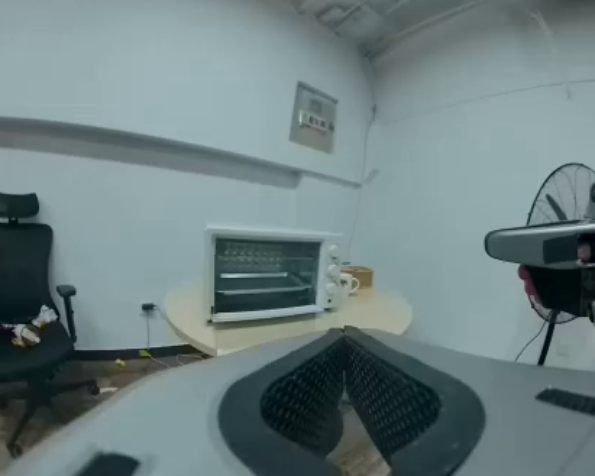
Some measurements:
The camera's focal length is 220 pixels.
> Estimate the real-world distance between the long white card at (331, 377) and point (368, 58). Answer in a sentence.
No long white card in view, so I can't say.
> What's the range from the camera to point (403, 81)? Tell me briefly.
Approximately 1.66 meters.
> What is the depth value of point (437, 278)? Tell me briefly.
Depth: 1.42 meters.
> Which has the lower depth value, point (175, 310) or the oven? Tell me briefly.
I'd say point (175, 310).
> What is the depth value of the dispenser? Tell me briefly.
I can't see the dispenser here.
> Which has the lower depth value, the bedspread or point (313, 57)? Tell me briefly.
I can't spot any bedspread.
